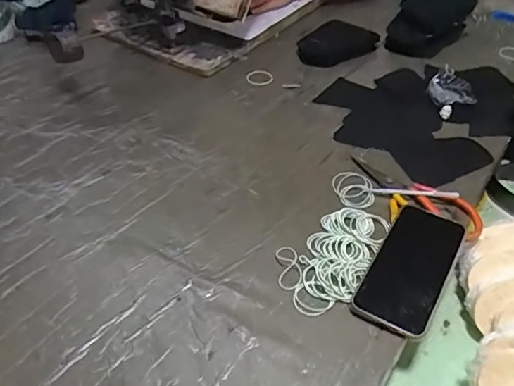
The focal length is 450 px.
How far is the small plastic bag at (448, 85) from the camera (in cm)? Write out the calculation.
Opposite edges: (426, 91), (473, 91)
True size parallel to the image plane ~ 7.7 cm
Size in the image = 473 - 426 = 47 px
Distance from the camera = focal length * true size / size in the image = 450 * 7.7 / 47 = 73.7 cm
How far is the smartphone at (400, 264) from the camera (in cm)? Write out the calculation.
Opposite edges: (431, 213), (384, 325)
True size parallel to the image plane ~ 13.0 cm
Size in the image = sqrt((431 - 384)**2 + (325 - 213)**2) = 121 px
Distance from the camera = focal length * true size / size in the image = 450 * 13.0 / 121 = 48.3 cm
